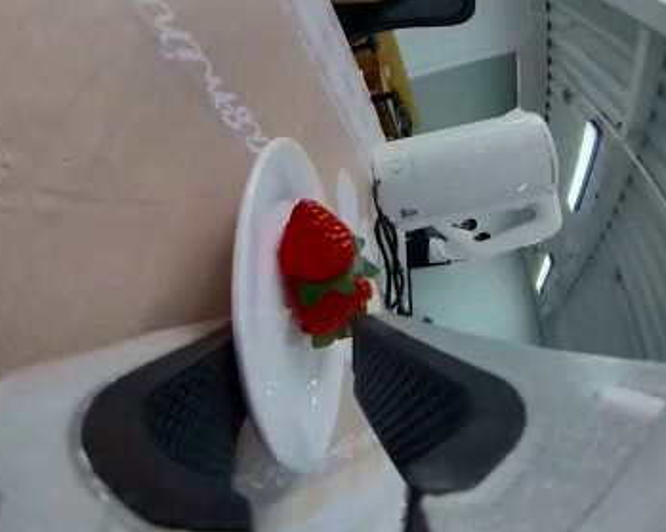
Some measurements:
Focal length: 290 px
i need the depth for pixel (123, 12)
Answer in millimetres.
I'd estimate 62 millimetres.
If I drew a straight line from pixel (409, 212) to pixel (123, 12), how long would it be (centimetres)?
~41.2 centimetres
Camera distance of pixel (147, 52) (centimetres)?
It's about 7.7 centimetres away.
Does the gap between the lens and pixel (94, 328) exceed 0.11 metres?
No
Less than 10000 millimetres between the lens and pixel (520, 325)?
Yes
